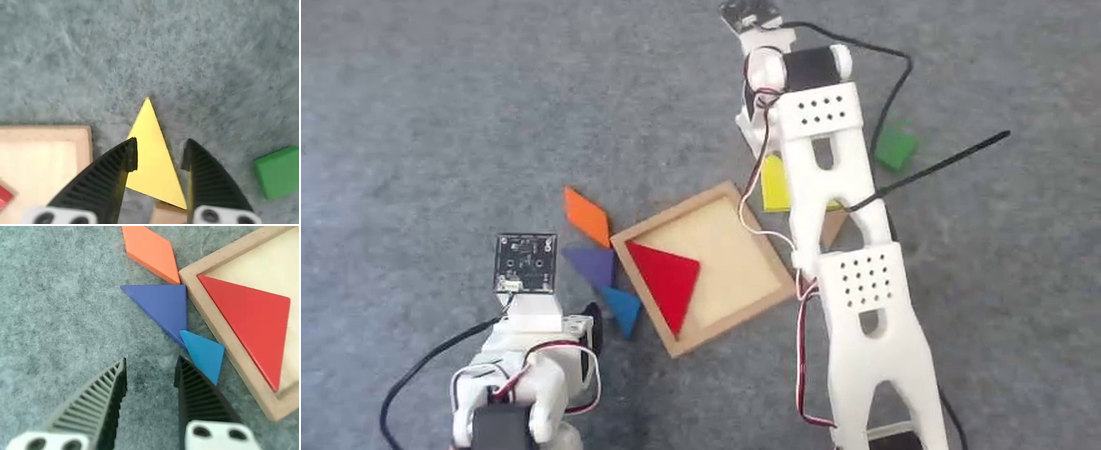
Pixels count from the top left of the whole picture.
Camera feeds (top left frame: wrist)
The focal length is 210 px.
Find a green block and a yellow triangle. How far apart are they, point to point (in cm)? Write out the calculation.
Green block: pixel (279, 170), depth ~ 16.5 cm
Yellow triangle: pixel (151, 154), depth ~ 16.6 cm
Offset in the image plane ~ 10.1 cm
Depth offset = 16.6 - 16.5 = 0.1 cm
Straight-line distance = sqrt(offset in the image plane**2 + depth offset**2) = sqrt(10.1**2 + 0.1**2) = 10.1 cm
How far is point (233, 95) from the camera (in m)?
0.160
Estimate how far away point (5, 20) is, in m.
0.144
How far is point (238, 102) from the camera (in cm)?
16.1
